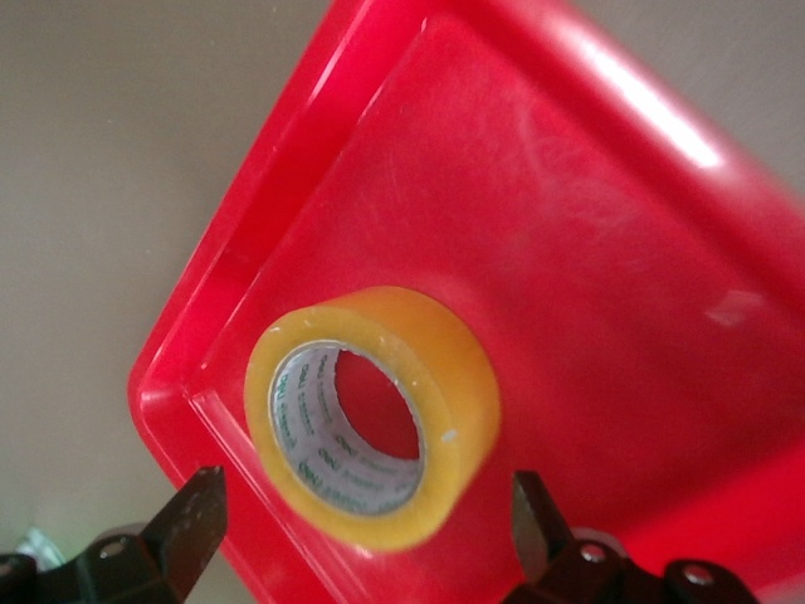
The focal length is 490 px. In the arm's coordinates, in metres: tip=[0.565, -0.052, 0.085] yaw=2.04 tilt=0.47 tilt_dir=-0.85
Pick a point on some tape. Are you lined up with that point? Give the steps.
Tape: pixel (375, 418)
Spot straight below the gripper: (417, 433)
Gap right in the image ≈ -0.051 m
Gap up in the image ≈ -0.029 m (measured parallel to the ground, though from here the point appears above the landing spot)
Image right, in the arm's axes = (cos(yaw), sin(yaw)) = (cos(2.04), sin(2.04)) = (-0.452, 0.892)
Image up, in the arm's axes = (-sin(yaw), cos(yaw)) = (-0.892, -0.452)
Move = gap right × image right + gap up × image up = -0.051 × (-0.452, 0.892) + (-0.029) × (-0.892, -0.452) = (0.049, -0.032) m
Goal = tip + move = (0.565, -0.052) + (0.049, -0.032) = (0.614, -0.084) m
Length of the move = √(0.049² + (-0.032)²) = 0.059 m
Lined up (within 0.02 m)? 0.059 ≥ 0.02, so no
